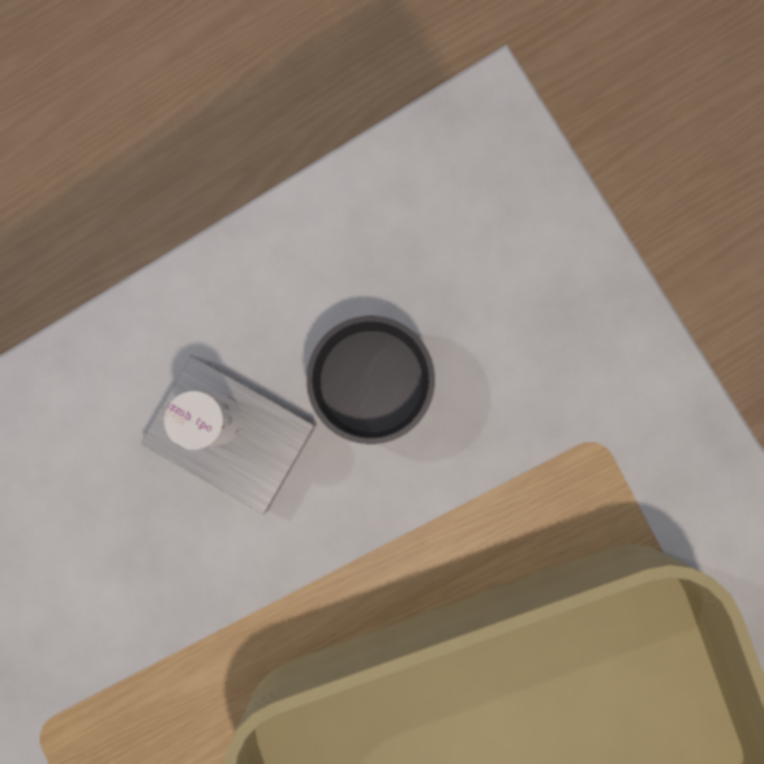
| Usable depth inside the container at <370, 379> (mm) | 29 |
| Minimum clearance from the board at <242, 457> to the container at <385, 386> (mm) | 7 |
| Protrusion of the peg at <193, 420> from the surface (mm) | 58 |
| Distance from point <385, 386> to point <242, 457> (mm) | 85 |
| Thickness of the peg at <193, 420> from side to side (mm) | 27 |
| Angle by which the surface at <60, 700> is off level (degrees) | 0 |
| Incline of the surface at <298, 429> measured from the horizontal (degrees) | 0 |
